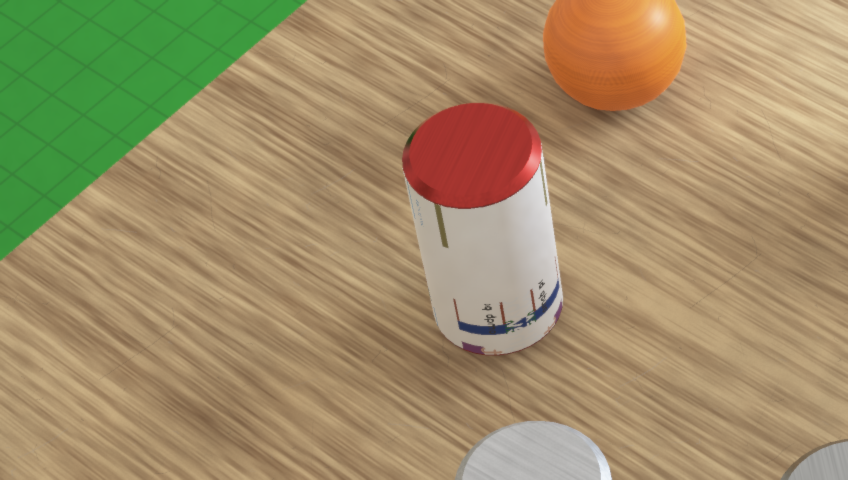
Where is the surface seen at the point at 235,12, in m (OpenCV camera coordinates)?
(-0.201, -0.243, 2.450)

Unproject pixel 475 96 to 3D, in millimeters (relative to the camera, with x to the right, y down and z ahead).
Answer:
(28, -79, 1263)

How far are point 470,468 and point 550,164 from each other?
0.302m

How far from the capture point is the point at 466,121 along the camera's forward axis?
1085 mm

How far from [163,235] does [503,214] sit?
0.242m

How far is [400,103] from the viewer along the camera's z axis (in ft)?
4.159

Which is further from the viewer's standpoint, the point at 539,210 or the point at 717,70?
the point at 717,70

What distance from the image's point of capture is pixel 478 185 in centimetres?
105.8

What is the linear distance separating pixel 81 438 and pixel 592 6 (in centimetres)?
34.4

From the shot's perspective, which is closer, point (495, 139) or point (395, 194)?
point (495, 139)

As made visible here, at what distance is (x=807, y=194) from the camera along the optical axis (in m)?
1.187

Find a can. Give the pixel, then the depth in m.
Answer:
(484, 227), 1.067 m

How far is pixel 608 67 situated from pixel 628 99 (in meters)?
0.025

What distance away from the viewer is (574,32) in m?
1.198

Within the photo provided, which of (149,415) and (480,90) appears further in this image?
(480,90)

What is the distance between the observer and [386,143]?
125.0 cm

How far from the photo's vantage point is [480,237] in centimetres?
107.2

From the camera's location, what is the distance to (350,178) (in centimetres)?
123.7
